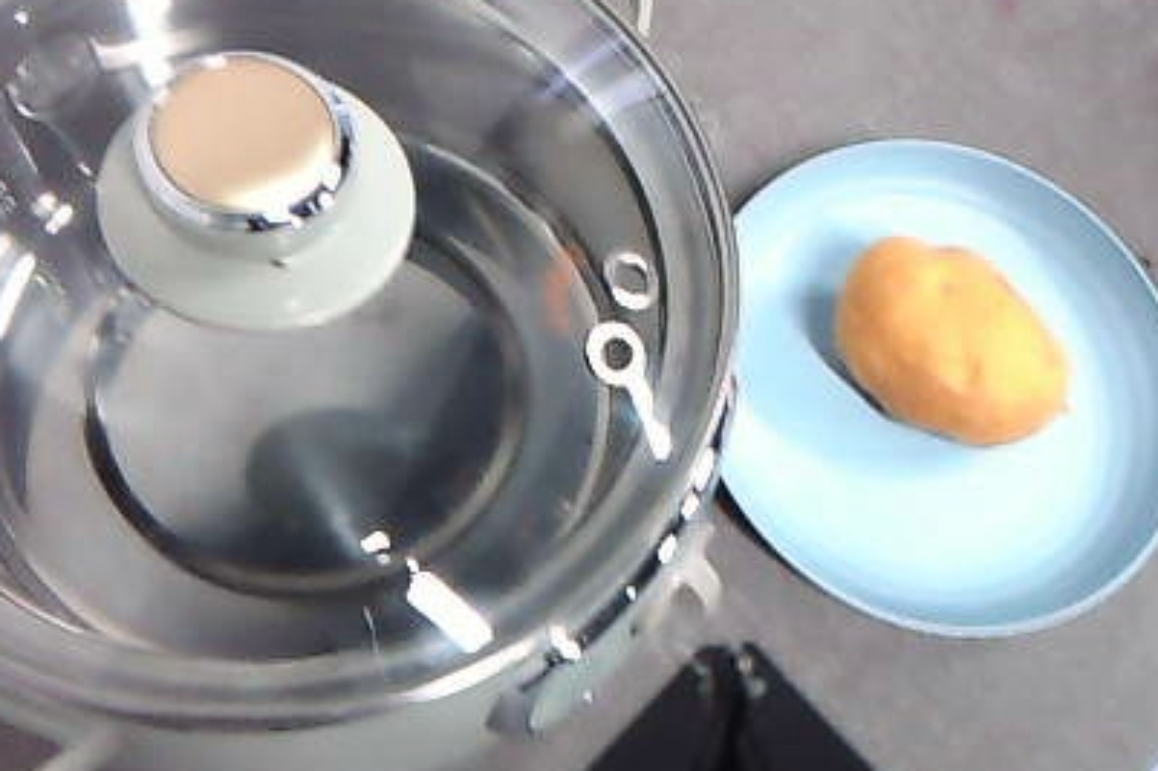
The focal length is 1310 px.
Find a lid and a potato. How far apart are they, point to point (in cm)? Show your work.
Lid: pixel (480, 163), depth: about 44.4 cm
Potato: pixel (945, 336), depth: about 46.3 cm
Gap across the image: about 17.0 cm
Depth gap = 46.3 - 44.4 = 1.9 cm
Straight-line distance = sqrt(gap across the image^2 + depth gap^2) = sqrt(17.0^2 + 1.9^2) = 17.1 cm
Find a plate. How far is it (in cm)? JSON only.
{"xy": [1084, 512], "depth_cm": 50.4}
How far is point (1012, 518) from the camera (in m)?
0.50
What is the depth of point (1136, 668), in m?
0.50
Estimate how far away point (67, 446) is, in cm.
41.0
